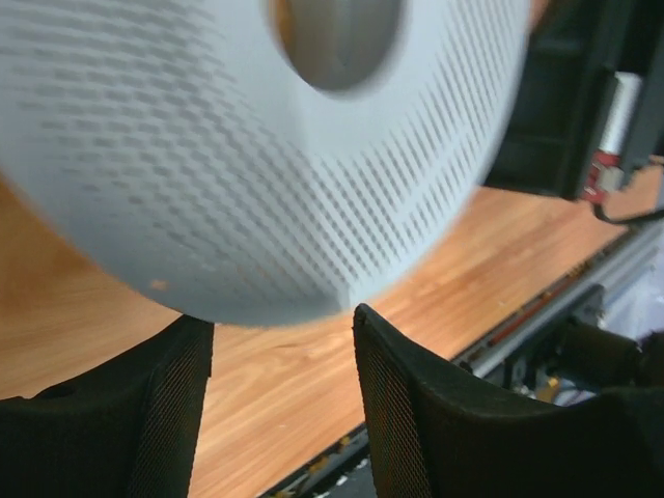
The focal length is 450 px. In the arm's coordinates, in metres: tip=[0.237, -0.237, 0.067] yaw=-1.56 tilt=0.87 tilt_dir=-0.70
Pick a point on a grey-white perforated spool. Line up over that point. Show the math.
Grey-white perforated spool: pixel (253, 191)
Spot straight below the gripper: (282, 309)
Error right in the image ≈ -0.023 m
Error up in the image ≈ 0.042 m
Image right, in the arm's axes = (cos(yaw), sin(yaw)) = (cos(-1.56), sin(-1.56)) = (0.011, -1.000)
Image up, in the arm's axes = (-sin(yaw), cos(yaw)) = (1.000, 0.011)
Move = error right × image right + error up × image up = -0.023 × (0.011, -1.000) + 0.042 × (1.000, 0.011) = (0.042, 0.023) m
Target = tip + move = (0.237, -0.237) + (0.042, 0.023) = (0.279, -0.214) m
Distance to move = √(0.042² + 0.023²) = 0.048 m
Lined up before moving (within 0.02 m)? 0.048 ≥ 0.02, so no
